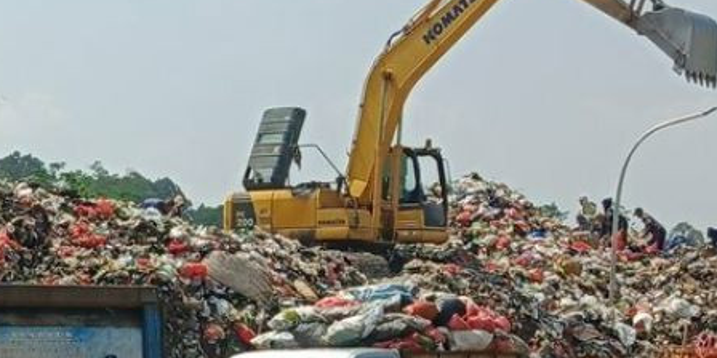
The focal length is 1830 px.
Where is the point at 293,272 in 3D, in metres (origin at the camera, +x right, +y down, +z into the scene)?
(-1.10, 1.59, 30.94)

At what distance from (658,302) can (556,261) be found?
422 centimetres

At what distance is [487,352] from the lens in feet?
63.6

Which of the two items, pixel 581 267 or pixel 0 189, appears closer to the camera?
pixel 0 189

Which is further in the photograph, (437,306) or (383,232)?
(383,232)

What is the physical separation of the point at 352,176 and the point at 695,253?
30.9 ft

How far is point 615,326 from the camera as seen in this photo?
3215 centimetres

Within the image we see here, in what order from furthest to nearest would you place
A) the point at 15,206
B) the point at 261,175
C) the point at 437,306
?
the point at 261,175, the point at 15,206, the point at 437,306

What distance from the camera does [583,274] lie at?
38.7 m

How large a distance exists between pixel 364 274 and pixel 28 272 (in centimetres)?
778

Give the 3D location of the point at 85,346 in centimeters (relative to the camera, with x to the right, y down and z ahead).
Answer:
(-216, 132, 1434)

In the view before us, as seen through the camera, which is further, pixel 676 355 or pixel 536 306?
pixel 536 306

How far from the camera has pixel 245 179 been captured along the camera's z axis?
3610 centimetres

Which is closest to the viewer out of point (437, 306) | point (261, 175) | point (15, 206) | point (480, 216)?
point (437, 306)

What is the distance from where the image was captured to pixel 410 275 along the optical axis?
108 ft

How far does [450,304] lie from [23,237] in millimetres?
8027

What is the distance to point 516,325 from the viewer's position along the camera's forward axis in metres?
30.7

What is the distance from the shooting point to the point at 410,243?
3556 centimetres

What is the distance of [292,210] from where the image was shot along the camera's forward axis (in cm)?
3498

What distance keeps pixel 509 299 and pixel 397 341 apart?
9.64 meters

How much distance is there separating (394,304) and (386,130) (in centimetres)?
1207

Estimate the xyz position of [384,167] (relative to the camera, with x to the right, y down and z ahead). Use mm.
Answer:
(507, -230, 35250)

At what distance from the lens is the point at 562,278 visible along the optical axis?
37.8m
